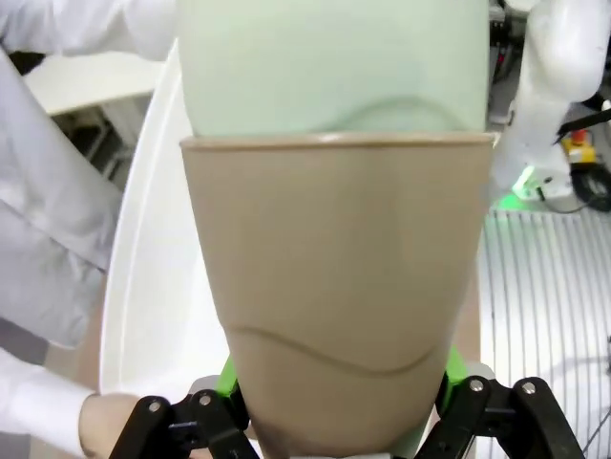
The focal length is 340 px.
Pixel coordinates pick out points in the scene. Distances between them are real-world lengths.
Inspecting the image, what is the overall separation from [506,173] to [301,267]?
0.751 metres

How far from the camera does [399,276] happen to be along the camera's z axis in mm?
66

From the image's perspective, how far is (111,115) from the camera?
1.843 meters

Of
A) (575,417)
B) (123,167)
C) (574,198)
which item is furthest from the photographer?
(123,167)

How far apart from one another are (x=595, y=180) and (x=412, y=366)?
3.034 feet

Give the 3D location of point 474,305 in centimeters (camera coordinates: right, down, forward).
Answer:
(22.8, 8.2, 44.4)

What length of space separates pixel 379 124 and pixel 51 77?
1.725 metres

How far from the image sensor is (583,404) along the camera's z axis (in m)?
0.449

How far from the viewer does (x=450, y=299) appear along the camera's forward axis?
2.95 inches

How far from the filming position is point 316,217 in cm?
6.0

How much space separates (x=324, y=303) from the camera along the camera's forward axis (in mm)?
68

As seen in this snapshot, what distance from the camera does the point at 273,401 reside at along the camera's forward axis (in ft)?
0.286

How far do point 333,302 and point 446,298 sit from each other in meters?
0.027

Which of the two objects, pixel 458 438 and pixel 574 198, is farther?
pixel 574 198

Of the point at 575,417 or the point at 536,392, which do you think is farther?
the point at 575,417

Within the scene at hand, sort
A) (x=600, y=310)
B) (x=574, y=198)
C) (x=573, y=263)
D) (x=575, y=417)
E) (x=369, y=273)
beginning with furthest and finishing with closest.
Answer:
(x=574, y=198) → (x=573, y=263) → (x=600, y=310) → (x=575, y=417) → (x=369, y=273)

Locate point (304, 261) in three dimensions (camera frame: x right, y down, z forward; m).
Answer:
(-0.002, 0.003, 0.064)

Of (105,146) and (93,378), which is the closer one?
(93,378)

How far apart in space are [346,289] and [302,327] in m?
0.014

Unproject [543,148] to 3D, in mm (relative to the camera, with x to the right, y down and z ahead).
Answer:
(471, -200, 575)

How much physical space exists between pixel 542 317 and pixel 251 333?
662mm

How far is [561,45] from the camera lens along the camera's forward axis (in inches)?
14.29

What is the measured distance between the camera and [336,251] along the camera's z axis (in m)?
0.063
